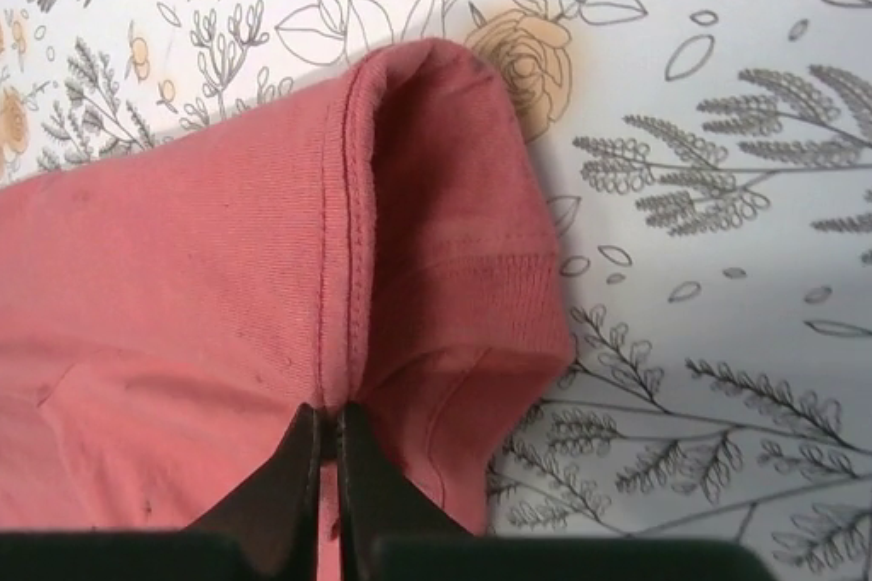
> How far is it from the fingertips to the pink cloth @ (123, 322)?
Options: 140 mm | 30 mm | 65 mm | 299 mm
140 mm
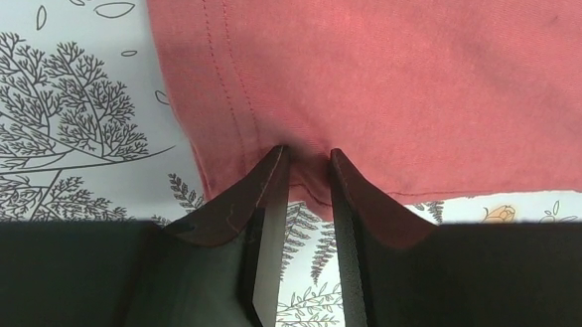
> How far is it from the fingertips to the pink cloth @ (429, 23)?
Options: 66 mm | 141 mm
66 mm
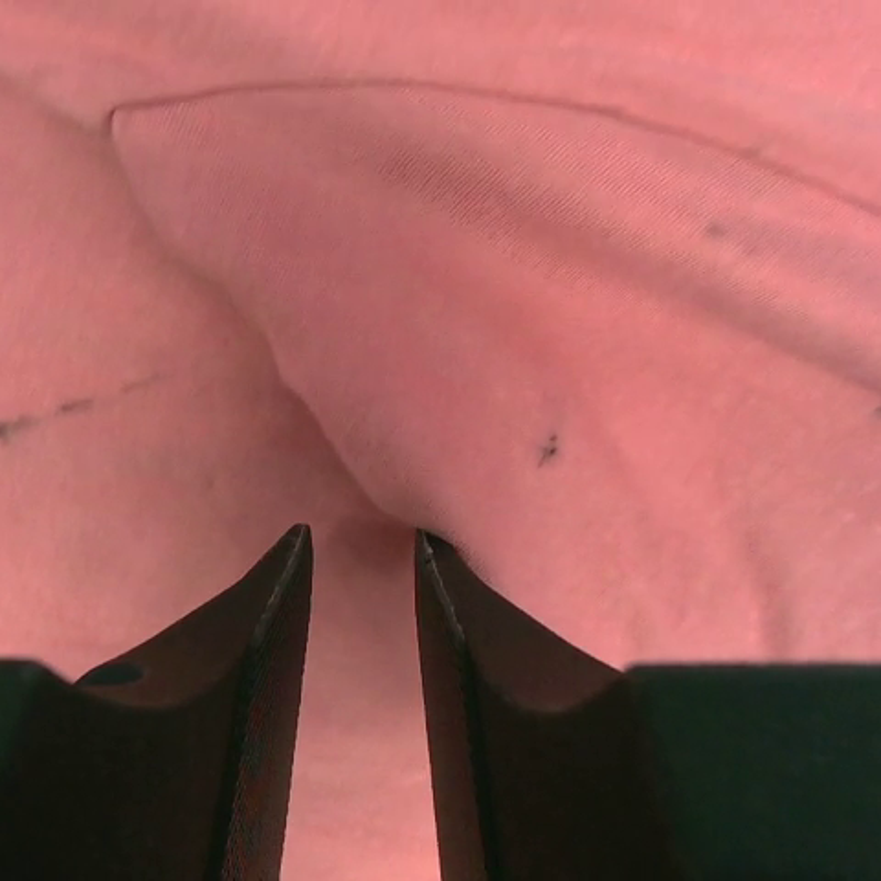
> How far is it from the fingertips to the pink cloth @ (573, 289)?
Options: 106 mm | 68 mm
68 mm
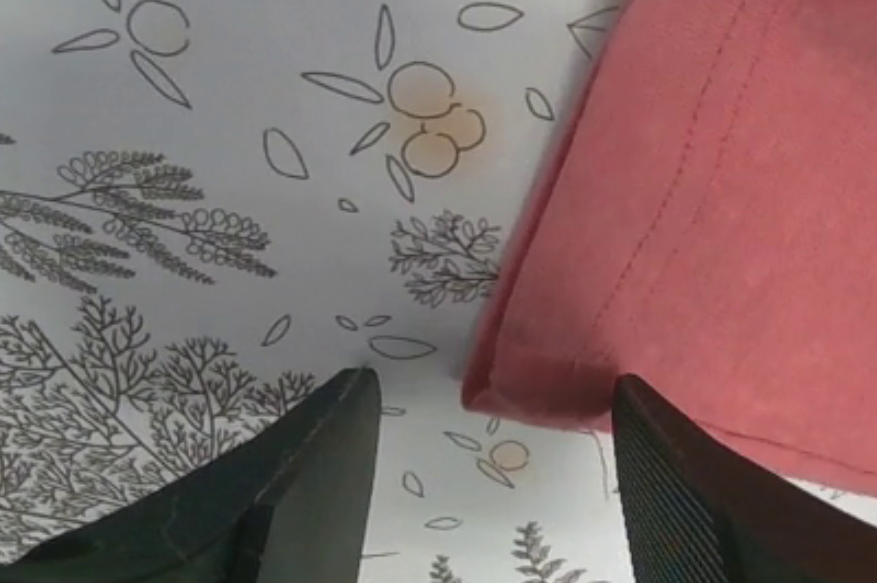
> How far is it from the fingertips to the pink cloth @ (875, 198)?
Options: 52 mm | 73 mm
73 mm
